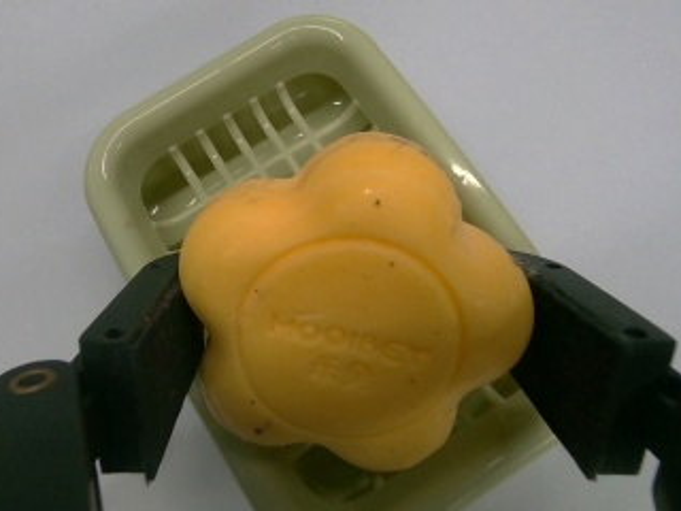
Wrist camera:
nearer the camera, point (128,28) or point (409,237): point (409,237)
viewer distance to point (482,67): 155 mm
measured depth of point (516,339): 77 mm
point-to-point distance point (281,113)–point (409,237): 80 mm
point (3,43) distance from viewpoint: 151 mm
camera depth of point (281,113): 132 mm
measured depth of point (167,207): 126 mm
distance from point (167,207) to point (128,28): 76 mm
